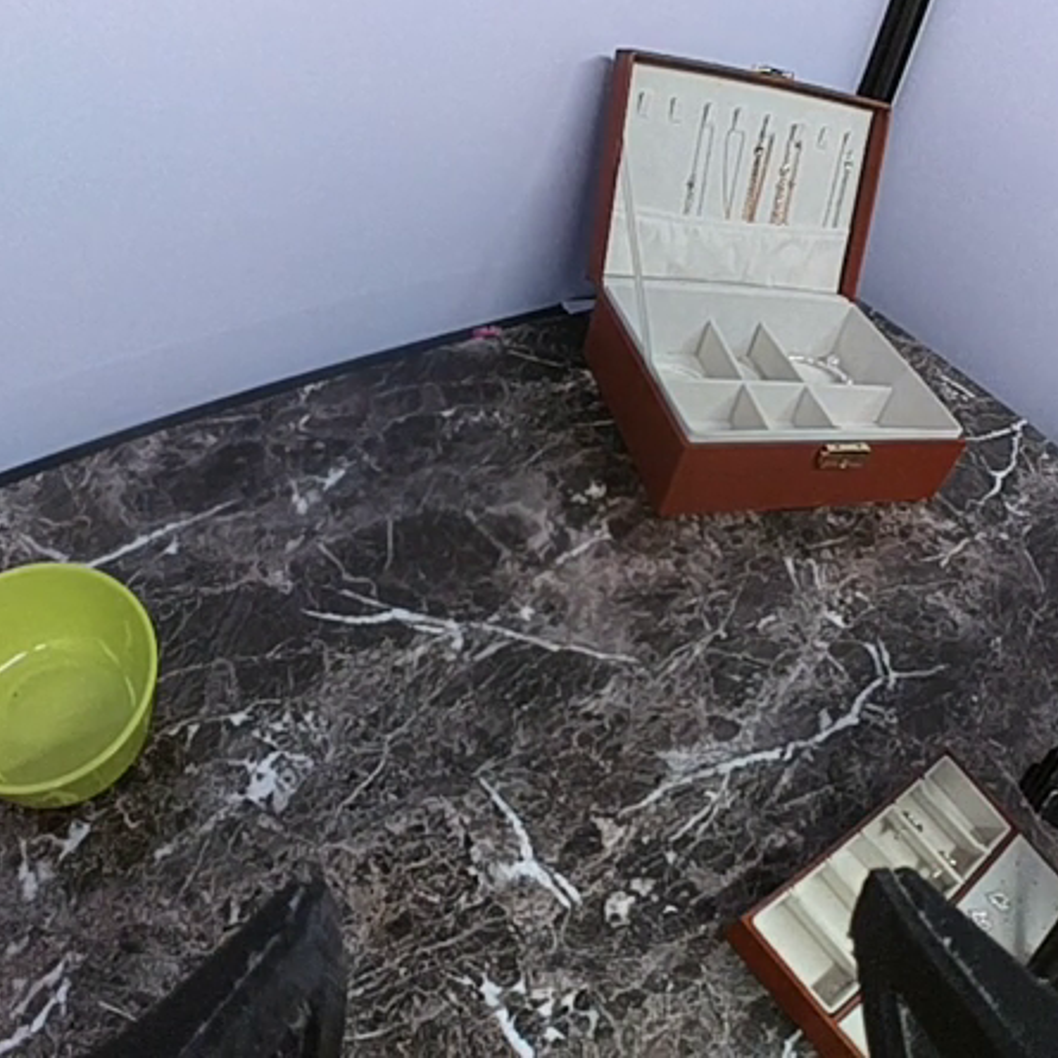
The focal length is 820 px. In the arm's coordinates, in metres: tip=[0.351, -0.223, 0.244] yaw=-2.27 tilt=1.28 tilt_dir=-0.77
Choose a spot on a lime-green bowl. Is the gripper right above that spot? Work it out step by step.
Lime-green bowl: at (34, 683)
Going straight down, the gripper lands: below the picture
Offset right in the picture ≈ -0.213 m
Offset up in the picture ≈ 0.140 m
Picture right, in the arm's axes = (cos(yaw), sin(yaw)) = (cos(-2.27), sin(-2.27)) = (-0.644, -0.765)
Picture up, in the arm's axes = (-sin(yaw), cos(yaw)) = (0.765, -0.644)
Move = offset right × picture right + offset up × picture up = -0.213 × (-0.644, -0.765) + 0.140 × (0.765, -0.644) = (0.244, 0.073) m
Target = tip + move = (0.351, -0.223) + (0.244, 0.073) = (0.595, -0.150) m
Length of the move = √(0.244² + 0.073²) = 0.255 m
Lined up (within 0.02 m)? 0.255 ≥ 0.02, so no
